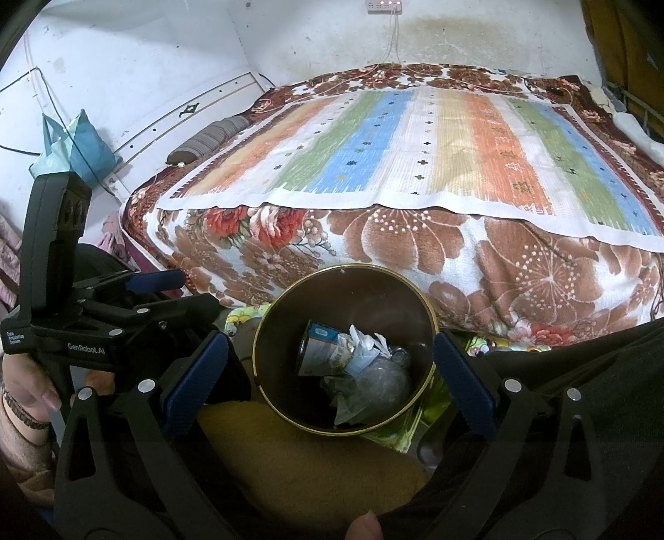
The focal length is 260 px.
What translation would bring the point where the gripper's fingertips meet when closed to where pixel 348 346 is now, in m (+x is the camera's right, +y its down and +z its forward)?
(0.035, 0.122, 0.334)

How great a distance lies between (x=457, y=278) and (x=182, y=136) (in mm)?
1349

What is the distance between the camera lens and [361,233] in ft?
1.213

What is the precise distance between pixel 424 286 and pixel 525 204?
214 mm

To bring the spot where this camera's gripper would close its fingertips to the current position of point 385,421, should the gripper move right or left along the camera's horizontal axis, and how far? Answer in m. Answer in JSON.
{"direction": "right", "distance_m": 0.057}

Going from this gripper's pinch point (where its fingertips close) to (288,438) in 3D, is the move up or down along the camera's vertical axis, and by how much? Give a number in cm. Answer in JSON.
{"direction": "down", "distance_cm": 18.7}

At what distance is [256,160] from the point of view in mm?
652

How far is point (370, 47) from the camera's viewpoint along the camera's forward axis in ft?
3.320

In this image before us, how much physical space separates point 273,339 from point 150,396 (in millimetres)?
321

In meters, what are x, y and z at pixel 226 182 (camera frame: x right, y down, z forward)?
(-0.255, -0.198, 0.574)

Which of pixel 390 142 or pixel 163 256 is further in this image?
pixel 163 256

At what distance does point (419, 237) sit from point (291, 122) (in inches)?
30.83

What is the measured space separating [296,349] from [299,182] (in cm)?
31.4

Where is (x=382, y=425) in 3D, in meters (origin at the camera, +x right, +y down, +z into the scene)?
(0.056, 0.170, 0.223)

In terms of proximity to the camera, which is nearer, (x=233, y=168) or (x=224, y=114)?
(x=233, y=168)

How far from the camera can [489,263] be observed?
0.290m

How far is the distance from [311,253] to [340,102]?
0.810m

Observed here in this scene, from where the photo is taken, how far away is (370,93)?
0.899 metres

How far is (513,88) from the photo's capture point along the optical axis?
0.700 m

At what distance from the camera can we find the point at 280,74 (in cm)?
132.5

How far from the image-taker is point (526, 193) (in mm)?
317

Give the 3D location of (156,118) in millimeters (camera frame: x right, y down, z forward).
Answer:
(-864, -716, 900)

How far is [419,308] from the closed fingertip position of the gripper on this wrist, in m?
0.239

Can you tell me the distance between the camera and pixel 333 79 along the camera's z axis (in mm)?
1171

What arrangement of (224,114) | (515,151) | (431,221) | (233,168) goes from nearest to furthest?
(431,221)
(515,151)
(233,168)
(224,114)

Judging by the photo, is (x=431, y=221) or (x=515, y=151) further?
(x=515, y=151)

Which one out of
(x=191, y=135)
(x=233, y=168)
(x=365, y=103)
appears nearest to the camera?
(x=233, y=168)
